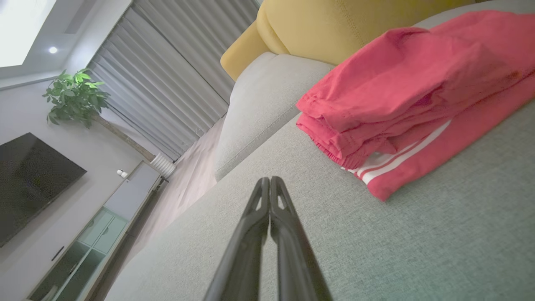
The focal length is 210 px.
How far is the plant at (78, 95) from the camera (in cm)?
285.1
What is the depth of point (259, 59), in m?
2.217
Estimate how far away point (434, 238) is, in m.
0.136
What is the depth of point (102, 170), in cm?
278.2
